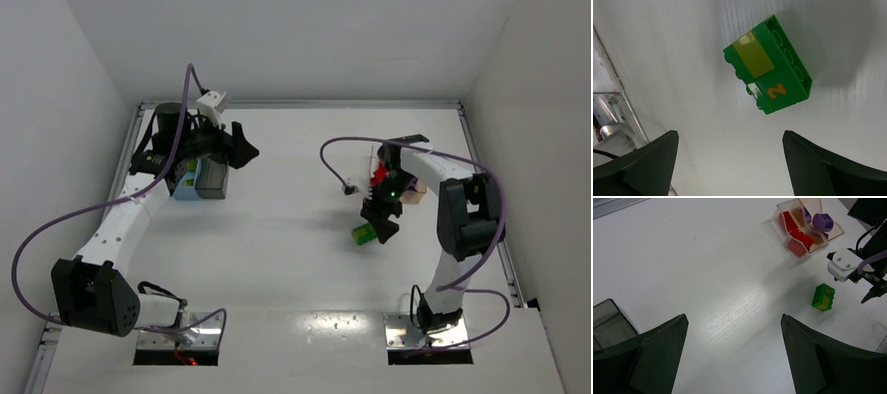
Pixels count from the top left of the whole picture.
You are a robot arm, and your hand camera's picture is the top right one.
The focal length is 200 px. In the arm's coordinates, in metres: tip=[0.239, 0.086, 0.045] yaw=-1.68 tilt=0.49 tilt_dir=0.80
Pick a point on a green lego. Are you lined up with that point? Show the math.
Green lego: pixel (771, 67)
Spot straight below the gripper: (755, 95)
Gap right in the picture ≈ 0.018 m
Gap up in the picture ≈ 0.043 m
Picture right, in the arm's axes = (cos(yaw), sin(yaw)) = (cos(-1.68), sin(-1.68)) = (-0.109, -0.994)
Picture up, in the arm's axes = (-sin(yaw), cos(yaw)) = (0.994, -0.109)
Move = gap right · picture right + gap up · picture up = 0.018 · (-0.109, -0.994) + 0.043 · (0.994, -0.109) = (0.041, -0.023) m
New position = tip + move = (0.239, 0.086) + (0.041, -0.023) = (0.280, 0.063) m
Length of the move = √(0.041² + (-0.023)²) = 0.047 m
Lined up (within 0.02 m)? 0.047 ≥ 0.02, so no
